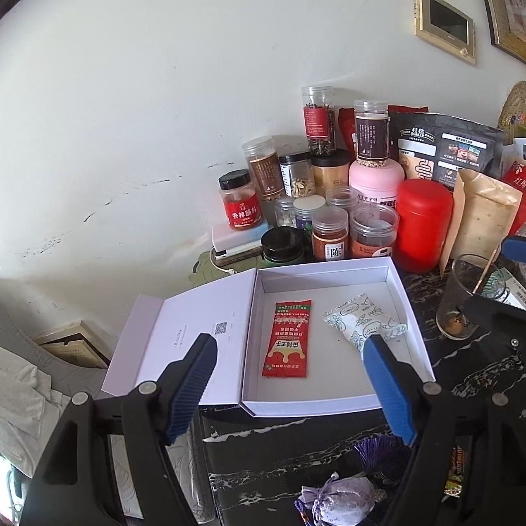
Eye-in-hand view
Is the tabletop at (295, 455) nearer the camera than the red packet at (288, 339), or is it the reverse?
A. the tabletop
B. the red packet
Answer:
A.
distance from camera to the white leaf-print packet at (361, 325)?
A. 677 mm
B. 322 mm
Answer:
B.
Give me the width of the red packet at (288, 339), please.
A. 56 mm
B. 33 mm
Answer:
A.
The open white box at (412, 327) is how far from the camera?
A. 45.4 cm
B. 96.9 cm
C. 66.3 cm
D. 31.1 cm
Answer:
D.
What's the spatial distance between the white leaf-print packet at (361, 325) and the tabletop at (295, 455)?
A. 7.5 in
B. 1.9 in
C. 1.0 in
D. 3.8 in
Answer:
A.
